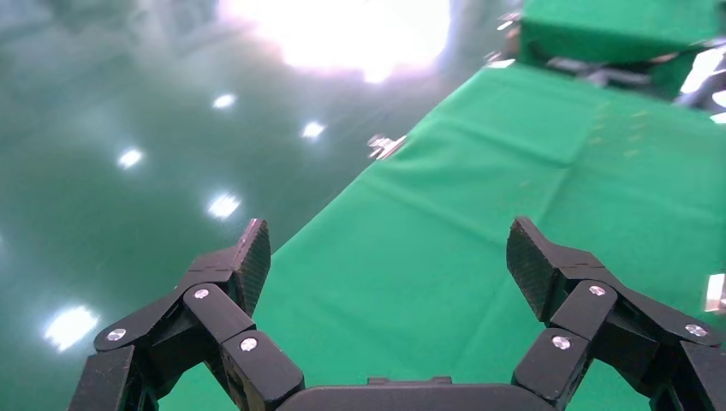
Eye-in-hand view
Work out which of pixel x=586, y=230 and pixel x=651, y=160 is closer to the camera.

pixel x=586, y=230

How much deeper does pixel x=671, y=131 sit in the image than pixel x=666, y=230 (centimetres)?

19.6 cm

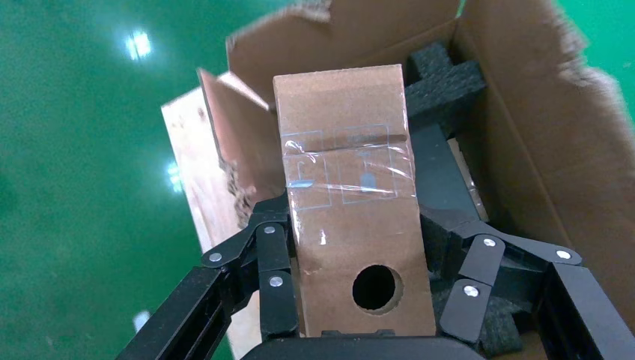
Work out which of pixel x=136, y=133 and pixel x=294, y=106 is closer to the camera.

pixel x=294, y=106

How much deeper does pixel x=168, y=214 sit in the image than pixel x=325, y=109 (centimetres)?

38.3 cm

